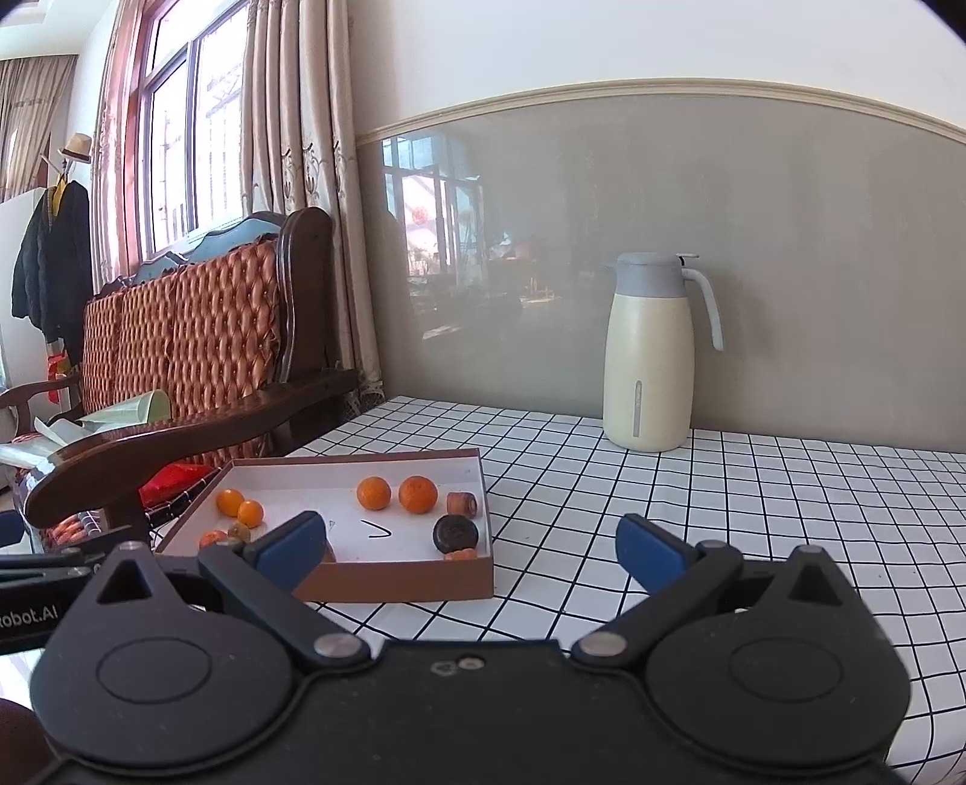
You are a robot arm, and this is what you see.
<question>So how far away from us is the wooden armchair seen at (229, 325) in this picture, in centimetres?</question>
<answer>The distance from the camera to the wooden armchair seen at (229, 325) is 85.2 cm.</answer>
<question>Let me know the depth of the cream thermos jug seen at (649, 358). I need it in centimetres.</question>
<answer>The estimated depth of the cream thermos jug seen at (649, 358) from the camera is 56.4 cm.</answer>
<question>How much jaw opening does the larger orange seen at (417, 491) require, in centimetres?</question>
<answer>A gripper closing on the larger orange seen at (417, 491) needs an opening of about 4.4 cm.</answer>
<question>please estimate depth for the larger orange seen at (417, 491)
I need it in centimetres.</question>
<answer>From the viewpoint of this photo, the larger orange seen at (417, 491) is 48.6 cm away.</answer>
